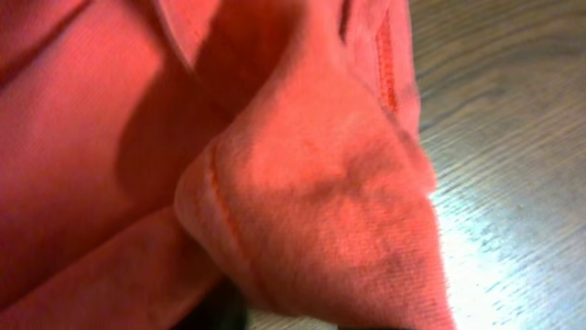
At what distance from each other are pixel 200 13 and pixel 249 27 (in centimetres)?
1.6

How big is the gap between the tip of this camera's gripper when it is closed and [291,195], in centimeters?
3.2

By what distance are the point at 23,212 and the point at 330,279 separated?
9.4 cm

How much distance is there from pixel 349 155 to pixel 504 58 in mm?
93

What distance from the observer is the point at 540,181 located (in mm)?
129

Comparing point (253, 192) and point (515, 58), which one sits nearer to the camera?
point (253, 192)

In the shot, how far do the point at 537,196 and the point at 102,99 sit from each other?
0.17 metres

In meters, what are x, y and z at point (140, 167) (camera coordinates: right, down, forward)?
(-0.049, 0.001, 0.097)

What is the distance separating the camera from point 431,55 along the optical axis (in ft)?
0.38

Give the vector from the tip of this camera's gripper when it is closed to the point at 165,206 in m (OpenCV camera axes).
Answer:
(-0.041, -0.021, 0.002)

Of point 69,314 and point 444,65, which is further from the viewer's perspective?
point 444,65

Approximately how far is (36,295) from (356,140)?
106 mm

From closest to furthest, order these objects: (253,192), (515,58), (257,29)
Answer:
(253,192), (257,29), (515,58)

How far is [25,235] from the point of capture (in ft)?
0.29

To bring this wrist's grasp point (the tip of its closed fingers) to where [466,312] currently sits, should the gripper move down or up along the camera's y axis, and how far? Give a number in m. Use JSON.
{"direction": "down", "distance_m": 0.027}

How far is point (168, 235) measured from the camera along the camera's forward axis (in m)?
0.09

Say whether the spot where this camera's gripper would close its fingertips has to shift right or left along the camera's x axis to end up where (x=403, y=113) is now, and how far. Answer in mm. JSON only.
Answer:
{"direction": "right", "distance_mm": 42}

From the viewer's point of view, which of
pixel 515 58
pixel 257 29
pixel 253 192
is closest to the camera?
pixel 253 192

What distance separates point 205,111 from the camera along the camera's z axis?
0.329ft

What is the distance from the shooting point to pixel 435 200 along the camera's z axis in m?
0.12

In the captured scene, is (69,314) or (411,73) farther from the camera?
(411,73)

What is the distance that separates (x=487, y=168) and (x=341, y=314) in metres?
0.09

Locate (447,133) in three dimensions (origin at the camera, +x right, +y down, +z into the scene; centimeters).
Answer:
(6.3, -1.2, 11.8)

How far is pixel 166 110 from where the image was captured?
9.8 centimetres

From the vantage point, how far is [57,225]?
0.09 m

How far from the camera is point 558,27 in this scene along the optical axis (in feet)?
0.42

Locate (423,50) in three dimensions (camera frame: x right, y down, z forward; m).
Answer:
(0.052, -0.044, 0.115)
